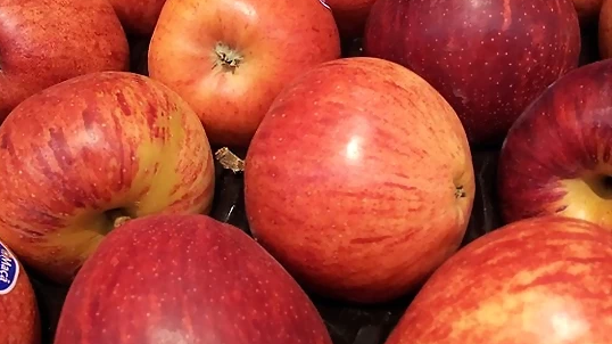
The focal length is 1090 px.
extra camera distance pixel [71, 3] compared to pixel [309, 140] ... 6.0 centimeters
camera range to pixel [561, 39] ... 36.1 centimeters
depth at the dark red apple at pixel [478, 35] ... 35.5 centimeters
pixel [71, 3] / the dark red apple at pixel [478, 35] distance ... 14.3 centimeters
